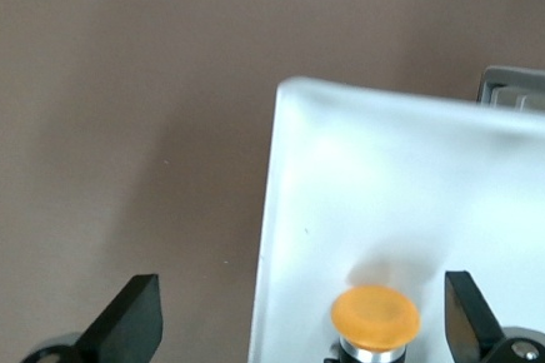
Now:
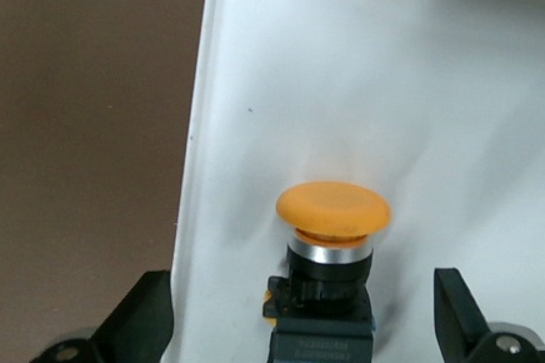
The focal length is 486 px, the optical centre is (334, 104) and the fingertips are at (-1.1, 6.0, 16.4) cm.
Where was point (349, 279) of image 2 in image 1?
out of view
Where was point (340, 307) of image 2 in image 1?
out of view
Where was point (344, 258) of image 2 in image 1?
[384, 359]
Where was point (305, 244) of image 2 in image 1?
[353, 347]
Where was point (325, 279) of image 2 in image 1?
out of view
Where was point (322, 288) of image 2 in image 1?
out of view
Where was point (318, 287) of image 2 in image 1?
out of view
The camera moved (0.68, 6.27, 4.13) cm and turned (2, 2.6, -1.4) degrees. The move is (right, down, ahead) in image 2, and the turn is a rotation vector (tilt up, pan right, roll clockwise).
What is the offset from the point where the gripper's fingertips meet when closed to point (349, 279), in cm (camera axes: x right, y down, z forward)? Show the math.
In image 1: out of view, so can't triangulate
Estimated depth ≈ 15.2 cm
Right of the camera = (x − centre x) × depth ÷ focal length = (349 − 334) × 15.2 ÷ 486 = 0.5 cm
Down from the camera = (y − centre y) × depth ÷ focal length = (279 − 104) × 15.2 ÷ 486 = 5.5 cm
From the fingertips = (right, down, depth) − fingertips = (0.5, 5.5, 15.2) − (-1.1, 6.0, 16.4) = (1.6, -0.5, -1.2) cm
Between the fingers? yes
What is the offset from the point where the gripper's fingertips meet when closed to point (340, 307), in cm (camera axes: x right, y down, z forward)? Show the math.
In image 1: out of view, so can't triangulate
Estimated depth ≈ 15.3 cm
Right of the camera = (x − centre x) × depth ÷ focal length = (340 − 334) × 15.3 ÷ 486 = 0.2 cm
Down from the camera = (y − centre y) × depth ÷ focal length = (307 − 104) × 15.3 ÷ 486 = 6.4 cm
From the fingertips = (right, down, depth) − fingertips = (0.2, 6.4, 15.3) − (-1.1, 6.0, 16.4) = (1.3, 0.4, -1.1) cm
Between the fingers? yes
